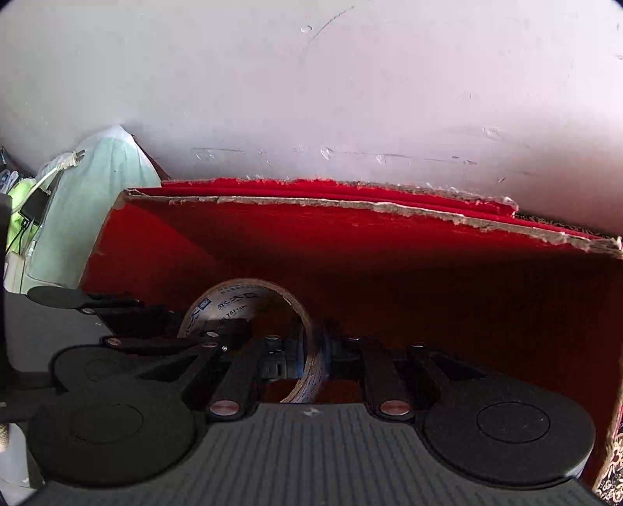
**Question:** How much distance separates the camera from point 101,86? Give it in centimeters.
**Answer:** Estimated at 24.0 centimeters.

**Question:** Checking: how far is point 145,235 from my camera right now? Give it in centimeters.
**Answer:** I'd say 21.1 centimeters.

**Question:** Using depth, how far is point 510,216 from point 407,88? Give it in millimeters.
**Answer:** That's roughly 131 millimeters.

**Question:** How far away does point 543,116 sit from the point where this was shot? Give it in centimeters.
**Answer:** 13.6 centimeters from the camera.

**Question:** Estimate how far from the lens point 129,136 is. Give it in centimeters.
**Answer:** 29.9 centimeters or so.

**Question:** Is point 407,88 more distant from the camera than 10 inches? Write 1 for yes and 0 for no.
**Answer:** 0

